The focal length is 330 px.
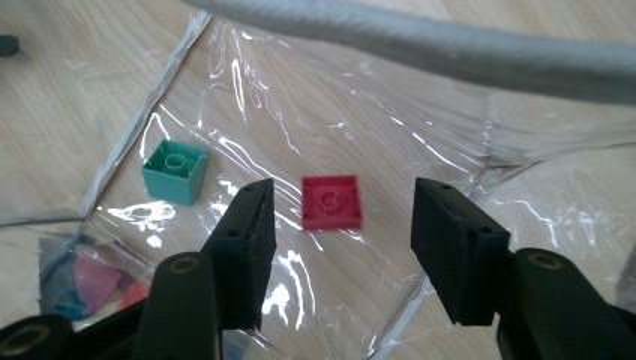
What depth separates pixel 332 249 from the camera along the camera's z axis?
0.24 meters

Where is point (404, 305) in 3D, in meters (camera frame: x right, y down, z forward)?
(0.063, 0.089, 0.232)

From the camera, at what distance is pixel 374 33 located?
0.769ft

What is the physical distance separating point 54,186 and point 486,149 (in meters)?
0.32

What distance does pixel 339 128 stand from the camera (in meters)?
0.24

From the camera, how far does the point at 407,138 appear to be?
9.21 inches

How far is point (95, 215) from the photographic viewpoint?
242mm

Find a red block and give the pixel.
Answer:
(332,201)

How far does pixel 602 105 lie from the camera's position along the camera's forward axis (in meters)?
0.23

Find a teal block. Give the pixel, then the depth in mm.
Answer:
(176, 171), 217 mm

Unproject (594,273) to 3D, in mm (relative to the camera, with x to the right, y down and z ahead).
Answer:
(197, 66, 229)

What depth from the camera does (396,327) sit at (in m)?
0.23

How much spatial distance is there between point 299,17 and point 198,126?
0.11 m

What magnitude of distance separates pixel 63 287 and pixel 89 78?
151 mm

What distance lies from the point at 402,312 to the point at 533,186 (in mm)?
129

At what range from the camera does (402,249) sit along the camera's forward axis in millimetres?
234
